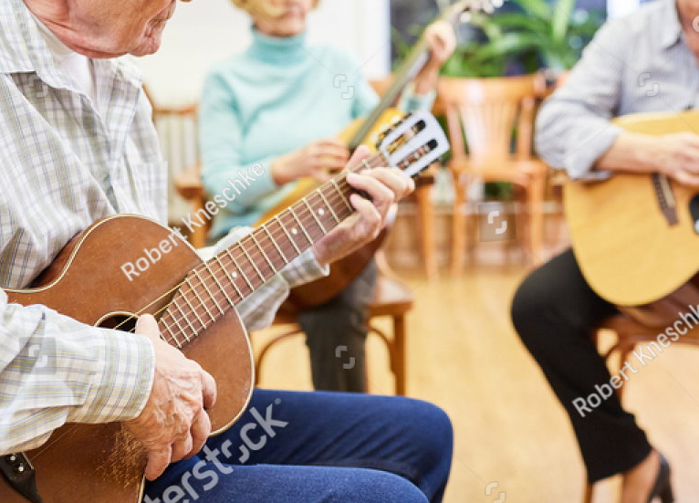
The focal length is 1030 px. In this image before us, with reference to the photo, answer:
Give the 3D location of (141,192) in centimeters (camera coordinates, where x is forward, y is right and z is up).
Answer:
(138, -27, 8)

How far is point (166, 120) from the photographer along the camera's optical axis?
5.34 metres

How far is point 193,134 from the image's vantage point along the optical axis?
5.44 metres

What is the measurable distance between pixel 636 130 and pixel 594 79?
0.21 metres

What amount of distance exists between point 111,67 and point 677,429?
2085 millimetres

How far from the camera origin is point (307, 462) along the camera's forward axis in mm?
1408

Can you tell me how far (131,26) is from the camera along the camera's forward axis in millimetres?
1196

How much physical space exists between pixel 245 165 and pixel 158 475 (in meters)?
1.51

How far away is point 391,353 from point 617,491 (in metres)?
0.66

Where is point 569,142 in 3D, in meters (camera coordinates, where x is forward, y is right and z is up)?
(2.21, 0.48, 0.24)

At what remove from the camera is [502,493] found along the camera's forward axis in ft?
8.17

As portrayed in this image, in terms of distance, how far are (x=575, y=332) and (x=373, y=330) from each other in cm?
49

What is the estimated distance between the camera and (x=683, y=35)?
7.38 feet

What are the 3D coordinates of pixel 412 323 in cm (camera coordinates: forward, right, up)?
(415, 25, -29)

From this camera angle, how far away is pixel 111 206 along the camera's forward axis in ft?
4.23

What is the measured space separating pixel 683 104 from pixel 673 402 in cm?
120

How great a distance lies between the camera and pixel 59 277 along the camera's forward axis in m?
1.16

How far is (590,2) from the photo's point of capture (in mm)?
5783

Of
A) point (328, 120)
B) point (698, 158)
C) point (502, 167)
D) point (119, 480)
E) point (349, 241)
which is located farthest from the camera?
point (502, 167)

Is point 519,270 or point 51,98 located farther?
point 519,270

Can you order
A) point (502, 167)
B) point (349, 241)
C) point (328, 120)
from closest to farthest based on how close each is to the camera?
point (349, 241) → point (328, 120) → point (502, 167)

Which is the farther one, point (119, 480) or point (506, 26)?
point (506, 26)

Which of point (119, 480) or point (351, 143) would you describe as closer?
point (119, 480)
